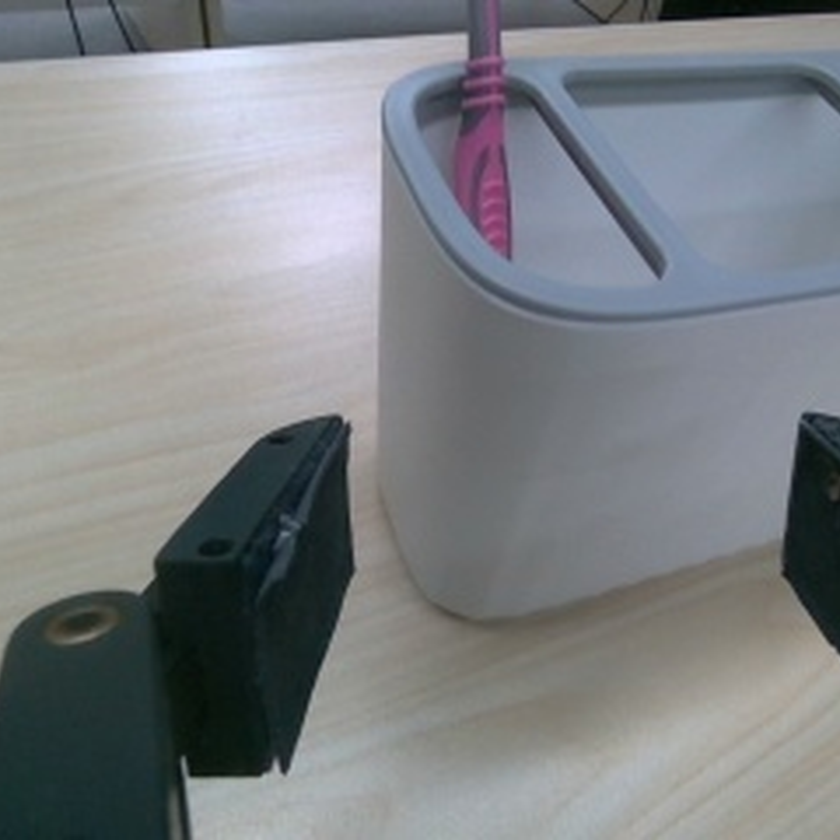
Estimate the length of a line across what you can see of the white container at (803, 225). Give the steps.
Actual size ≈ 12.6 cm
Edges: (741, 59), (754, 545)
Size in pixels = √((754 − 741)² + (545 − 59)²) = 486 px
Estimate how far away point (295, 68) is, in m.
0.369
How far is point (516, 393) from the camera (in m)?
0.124
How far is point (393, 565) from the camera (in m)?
0.205
